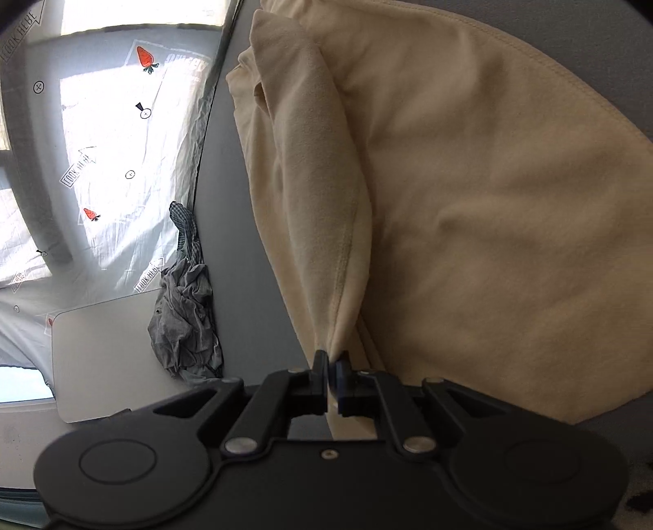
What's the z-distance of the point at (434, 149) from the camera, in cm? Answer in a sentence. Measured from the camera, the point at (434, 149) is 13.5 centimeters away.
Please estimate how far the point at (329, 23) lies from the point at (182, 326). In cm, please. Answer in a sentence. A string stretched from the point at (329, 23) to the point at (182, 326) would measure 72.1 centimeters.
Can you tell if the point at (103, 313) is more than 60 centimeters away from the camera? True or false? true
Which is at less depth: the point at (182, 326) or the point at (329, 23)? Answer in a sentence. Between the point at (182, 326) and the point at (329, 23), the lens is nearest to the point at (329, 23).
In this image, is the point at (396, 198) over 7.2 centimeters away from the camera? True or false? true
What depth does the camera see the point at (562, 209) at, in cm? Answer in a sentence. The picture puts the point at (562, 209) at a depth of 9.0 centimeters.
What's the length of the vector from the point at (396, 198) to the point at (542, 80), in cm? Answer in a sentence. The point at (396, 198) and the point at (542, 80) sit about 10.1 centimeters from each other.
